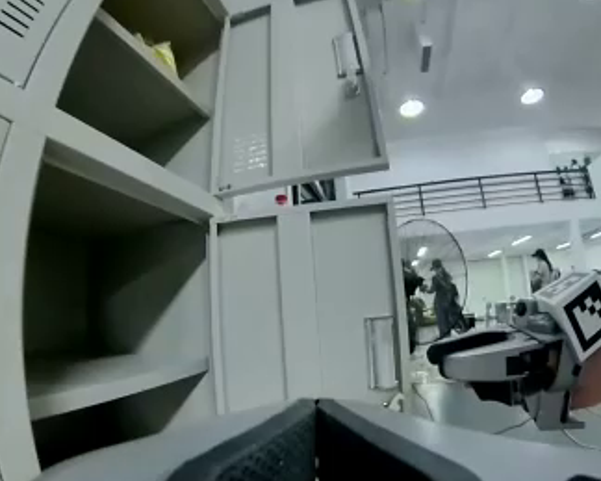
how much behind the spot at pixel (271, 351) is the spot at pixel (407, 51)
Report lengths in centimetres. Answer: The depth of the spot at pixel (407, 51) exceeds that of the spot at pixel (271, 351) by 366.0 cm.
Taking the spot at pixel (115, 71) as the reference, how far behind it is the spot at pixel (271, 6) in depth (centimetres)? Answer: The camera's distance to the spot at pixel (271, 6) is greater than its distance to the spot at pixel (115, 71) by 12.1 cm.
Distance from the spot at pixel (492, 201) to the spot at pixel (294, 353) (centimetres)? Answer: A string stretched from the spot at pixel (294, 353) to the spot at pixel (492, 201) would measure 678.4 cm.
